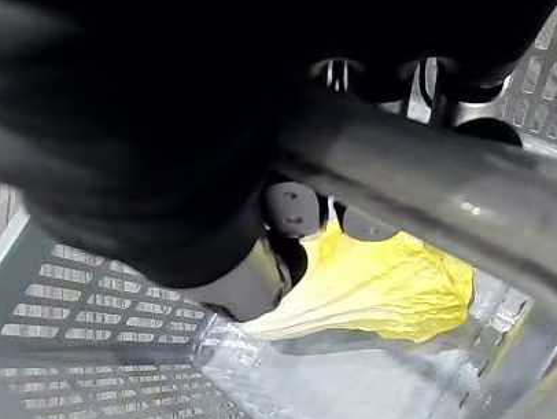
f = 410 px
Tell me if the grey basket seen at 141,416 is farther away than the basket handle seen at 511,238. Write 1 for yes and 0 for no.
1

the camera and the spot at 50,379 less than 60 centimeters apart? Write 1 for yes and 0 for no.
1

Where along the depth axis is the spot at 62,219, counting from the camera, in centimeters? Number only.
6.7

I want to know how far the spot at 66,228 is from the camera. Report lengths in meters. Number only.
0.069

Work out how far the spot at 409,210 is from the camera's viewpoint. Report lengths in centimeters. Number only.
6.1

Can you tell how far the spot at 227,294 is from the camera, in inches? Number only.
3.7

